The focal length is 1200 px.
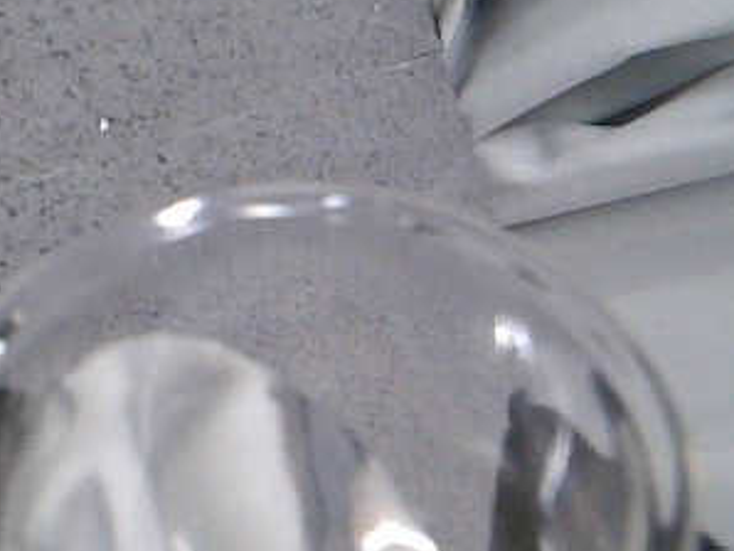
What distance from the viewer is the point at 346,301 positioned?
145mm

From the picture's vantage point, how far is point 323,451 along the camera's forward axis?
0.347 feet

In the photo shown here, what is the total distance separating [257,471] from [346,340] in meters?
0.034

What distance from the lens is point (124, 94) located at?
0.350 metres

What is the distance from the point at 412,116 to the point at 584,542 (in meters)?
0.413

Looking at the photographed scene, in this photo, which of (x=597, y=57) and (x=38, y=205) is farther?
(x=597, y=57)

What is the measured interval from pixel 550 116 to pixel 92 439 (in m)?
0.448

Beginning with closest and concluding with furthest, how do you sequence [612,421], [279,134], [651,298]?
[612,421]
[279,134]
[651,298]

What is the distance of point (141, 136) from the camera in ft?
1.162

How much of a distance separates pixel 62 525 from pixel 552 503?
0.133 feet

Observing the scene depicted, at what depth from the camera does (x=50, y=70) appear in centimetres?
32.6

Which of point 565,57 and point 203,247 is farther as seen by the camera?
point 565,57

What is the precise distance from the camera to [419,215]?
0.182 m

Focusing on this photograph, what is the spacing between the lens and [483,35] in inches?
21.12

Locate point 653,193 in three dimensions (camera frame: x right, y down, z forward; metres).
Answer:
(0.126, -0.037, 0.538)

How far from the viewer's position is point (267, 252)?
163 mm

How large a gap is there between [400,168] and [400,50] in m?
0.055

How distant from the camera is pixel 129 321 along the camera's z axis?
0.345 feet

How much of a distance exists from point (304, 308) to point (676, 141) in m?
0.377

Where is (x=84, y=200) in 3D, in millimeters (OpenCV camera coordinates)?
(-78, -21, 328)

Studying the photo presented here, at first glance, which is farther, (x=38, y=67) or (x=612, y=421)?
(x=38, y=67)

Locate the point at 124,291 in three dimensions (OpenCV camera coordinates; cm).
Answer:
(-2.2, 0.1, 11.1)

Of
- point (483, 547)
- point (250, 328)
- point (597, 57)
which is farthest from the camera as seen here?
point (597, 57)
